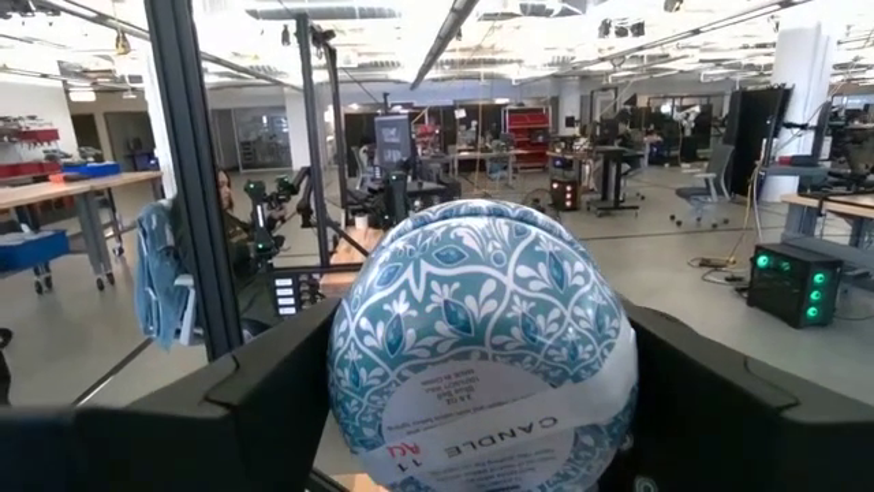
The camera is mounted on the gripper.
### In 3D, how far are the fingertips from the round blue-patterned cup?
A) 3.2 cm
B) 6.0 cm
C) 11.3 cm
A

